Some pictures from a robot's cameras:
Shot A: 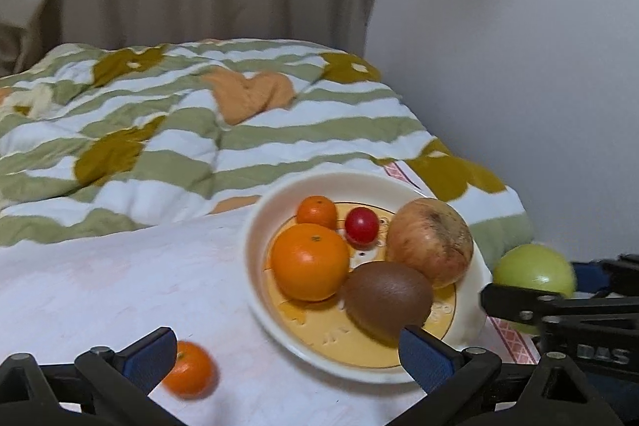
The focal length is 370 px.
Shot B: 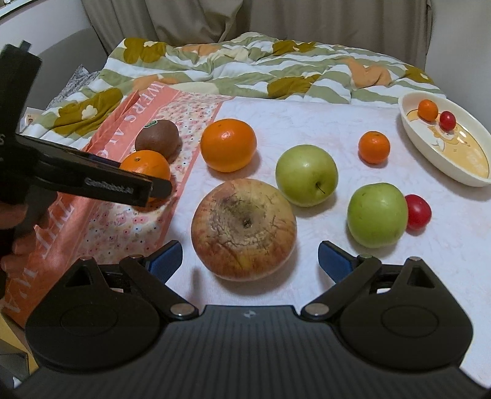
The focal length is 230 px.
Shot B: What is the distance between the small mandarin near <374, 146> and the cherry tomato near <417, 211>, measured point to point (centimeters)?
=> 8.5 centimeters.
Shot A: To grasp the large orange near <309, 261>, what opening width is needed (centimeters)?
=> 5.7 centimeters.
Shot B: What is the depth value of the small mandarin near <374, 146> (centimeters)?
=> 21.5 centimeters.
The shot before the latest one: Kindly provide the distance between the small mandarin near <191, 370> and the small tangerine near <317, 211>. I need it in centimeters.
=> 15.8 centimeters.
